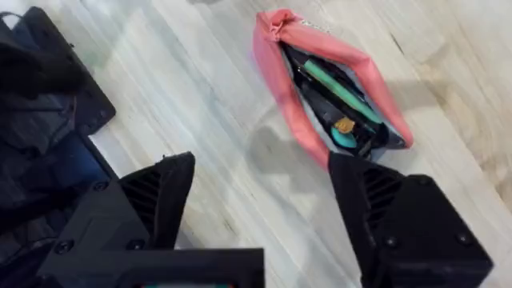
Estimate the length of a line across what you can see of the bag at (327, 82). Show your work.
Actual size ≈ 10.8 cm
Endpoints: (279, 108), (371, 60)
Size in the image = sqrt((371 - 279)^2 + (108 - 60)^2) = 104 px
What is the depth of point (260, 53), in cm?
34.4
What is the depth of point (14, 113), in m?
1.625
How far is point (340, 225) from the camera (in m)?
0.416
